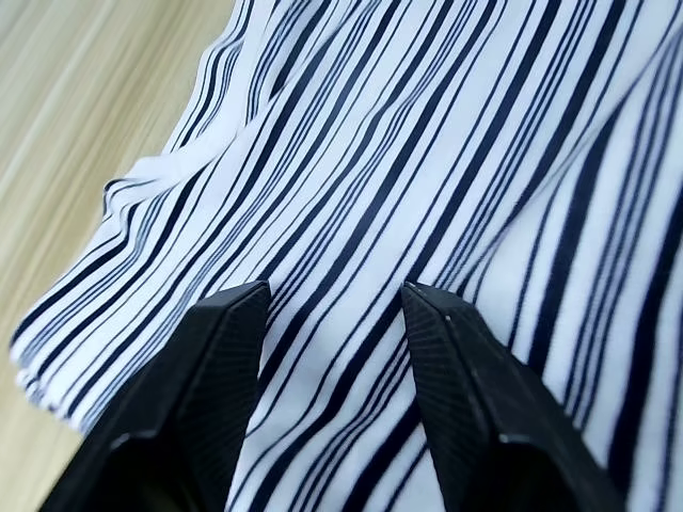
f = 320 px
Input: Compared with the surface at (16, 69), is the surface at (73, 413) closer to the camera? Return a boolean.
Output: True
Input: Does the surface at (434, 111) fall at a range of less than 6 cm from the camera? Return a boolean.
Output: False
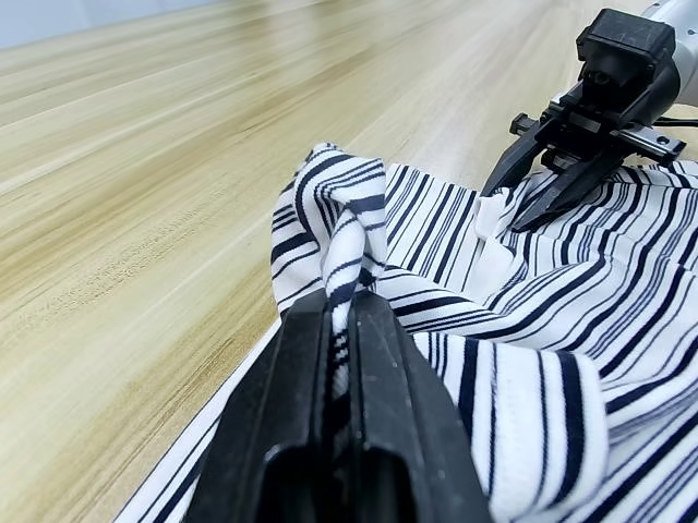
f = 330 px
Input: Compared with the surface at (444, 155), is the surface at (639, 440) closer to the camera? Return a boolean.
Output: True
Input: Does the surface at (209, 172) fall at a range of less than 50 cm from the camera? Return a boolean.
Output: True
